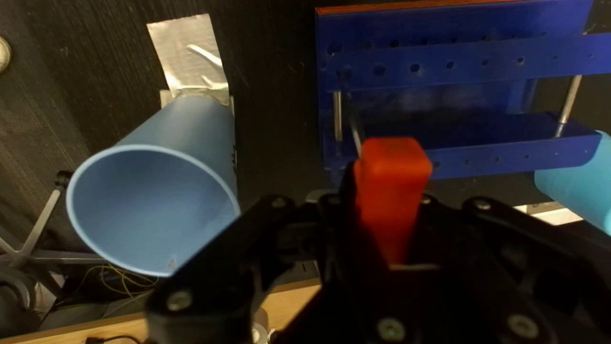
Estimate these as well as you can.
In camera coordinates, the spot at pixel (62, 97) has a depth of 282 millimetres.
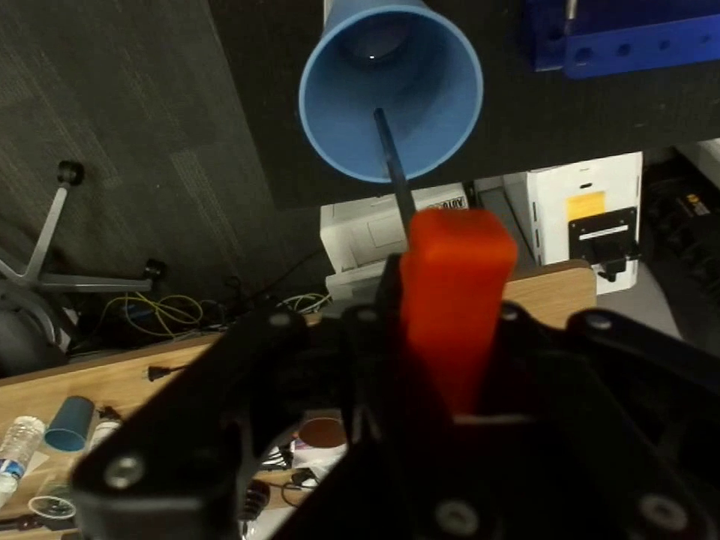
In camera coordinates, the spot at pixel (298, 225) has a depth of 1540 millimetres.
